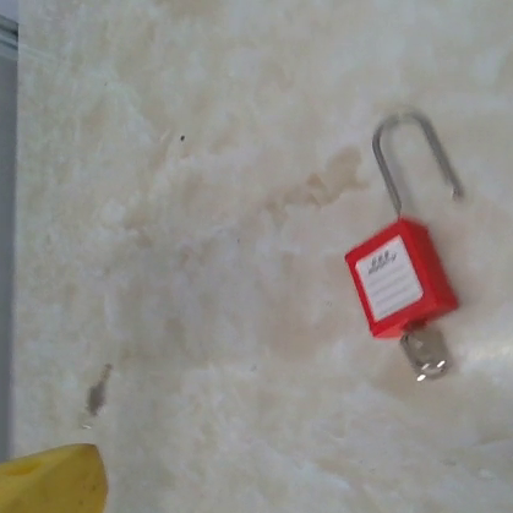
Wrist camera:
Centring the padlock horizontally in the photo means moving it to the left.
Shifting the padlock at (402, 280) onto where the key at (427, 350) is means going, along the camera's axes, 0.014 m right, 0.033 m down and 0.012 m forward.
